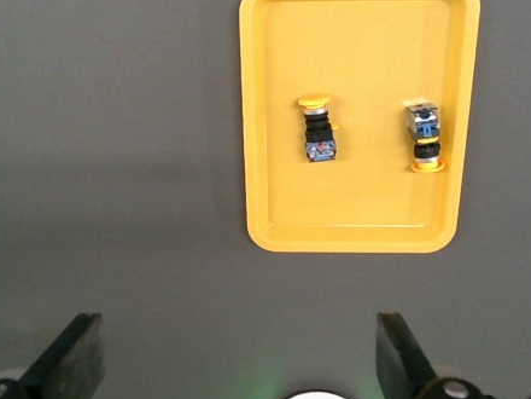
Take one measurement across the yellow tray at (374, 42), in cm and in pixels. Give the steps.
True size ≈ 26.5 cm
Opposite edges: (244, 114), (467, 114)
Apparent size = 467 − 244 = 223 px
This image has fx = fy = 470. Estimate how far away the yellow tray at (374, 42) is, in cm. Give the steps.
Distance from the camera = focal length × true size ÷ apparent size = 470 × 26.5 ÷ 223 = 55.9 cm
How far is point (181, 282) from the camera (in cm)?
67.4
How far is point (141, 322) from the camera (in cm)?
70.0
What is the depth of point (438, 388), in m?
0.105
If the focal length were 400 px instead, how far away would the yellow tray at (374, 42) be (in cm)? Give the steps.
Distance from the camera = focal length × true size ÷ apparent size = 400 × 26.5 ÷ 223 = 47.5 cm
